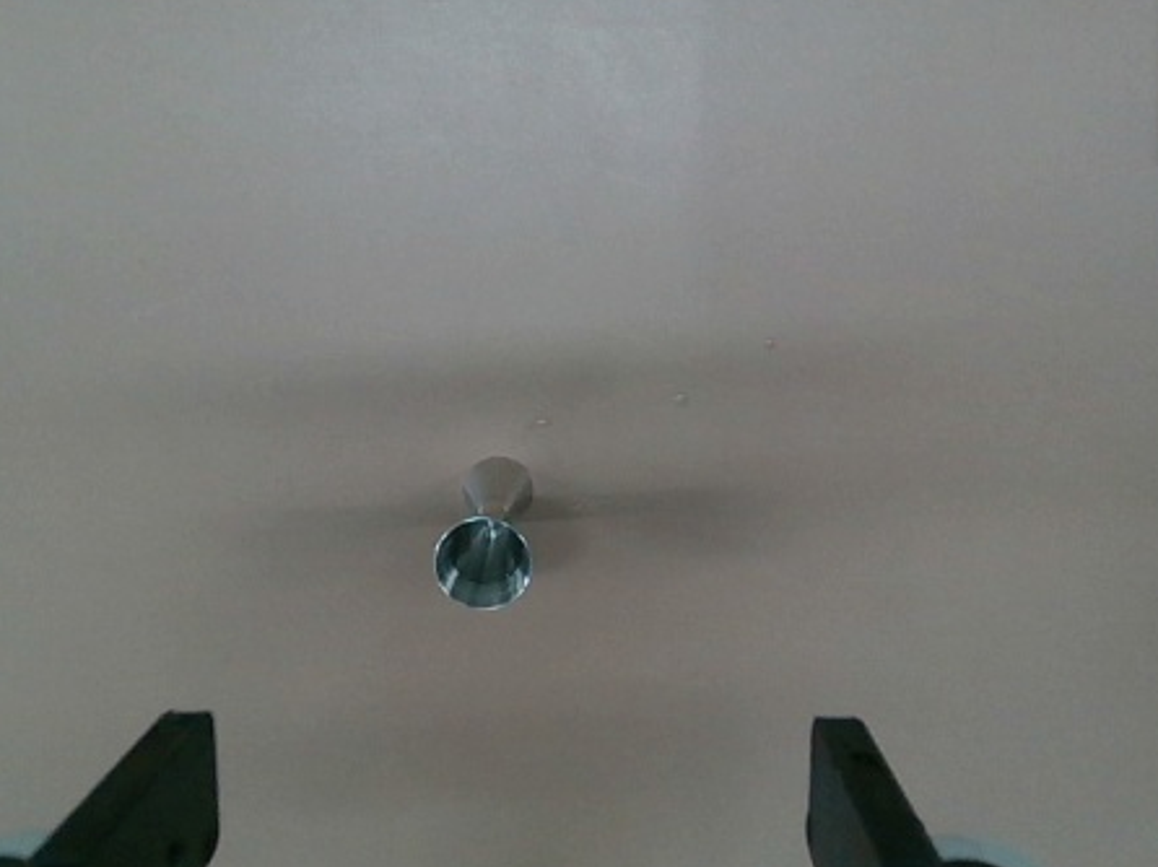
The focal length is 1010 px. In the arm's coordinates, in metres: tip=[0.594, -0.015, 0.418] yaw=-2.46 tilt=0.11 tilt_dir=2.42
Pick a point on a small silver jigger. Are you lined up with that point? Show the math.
Small silver jigger: pixel (484, 561)
Going straight down, the gripper lands at: (550, 313)
Offset right in the picture: about -0.035 m
Offset up in the picture: about -0.112 m
Picture right, in the arm's axes = (cos(yaw), sin(yaw)) = (cos(-2.46), sin(-2.46)) = (-0.777, -0.630)
Picture up, in the arm's axes = (-sin(yaw), cos(yaw)) = (0.630, -0.777)
Move = offset right * picture right + offset up * picture up = -0.035 * (-0.777, -0.630) + (-0.112) * (0.630, -0.777) = (-0.043, 0.109) m
New position = tip + move = (0.594, -0.015) + (-0.043, 0.109) = (0.551, 0.094) m
Distance to move = sqrt((-0.043)^2 + 0.109^2) = 0.117 m
Lined up (within 0.02 m)? 0.117 >= 0.02, so no
